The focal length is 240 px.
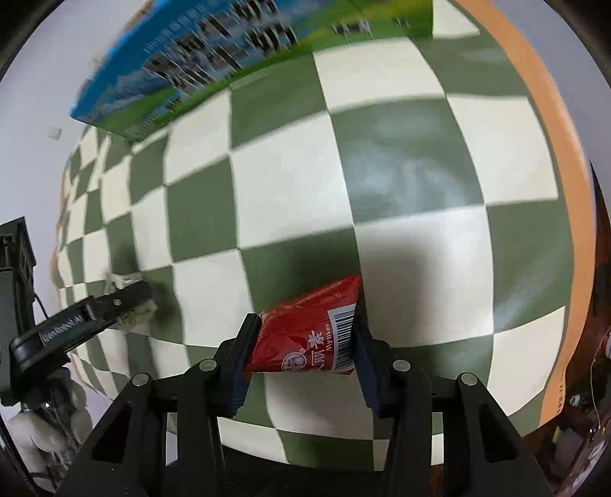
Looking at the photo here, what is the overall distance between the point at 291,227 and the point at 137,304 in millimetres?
123

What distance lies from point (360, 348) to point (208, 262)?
0.450ft

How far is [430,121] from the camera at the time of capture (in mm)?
114

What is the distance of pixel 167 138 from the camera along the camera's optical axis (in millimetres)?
199

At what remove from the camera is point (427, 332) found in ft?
0.402

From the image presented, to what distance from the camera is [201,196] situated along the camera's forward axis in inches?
7.08

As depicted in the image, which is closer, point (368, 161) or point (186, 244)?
point (368, 161)

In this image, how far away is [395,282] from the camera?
13.0cm

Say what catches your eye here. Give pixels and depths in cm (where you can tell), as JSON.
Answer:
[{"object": "red snack packet", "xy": [309, 337], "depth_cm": 9.6}, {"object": "blue-green carton", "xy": [214, 50]}]

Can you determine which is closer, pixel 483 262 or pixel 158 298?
pixel 483 262

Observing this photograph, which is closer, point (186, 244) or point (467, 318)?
point (467, 318)

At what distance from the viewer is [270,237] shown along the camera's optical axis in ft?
0.520

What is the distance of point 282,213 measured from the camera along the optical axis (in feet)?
0.505

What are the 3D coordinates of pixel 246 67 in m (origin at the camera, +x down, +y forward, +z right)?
(-0.172, 0.157, -0.052)

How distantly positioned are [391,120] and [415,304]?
11.4 cm

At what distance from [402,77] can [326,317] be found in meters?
0.164

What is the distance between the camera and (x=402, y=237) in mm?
127

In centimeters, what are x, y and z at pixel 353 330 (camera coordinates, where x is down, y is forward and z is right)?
(3.2, 9.9, 2.2)
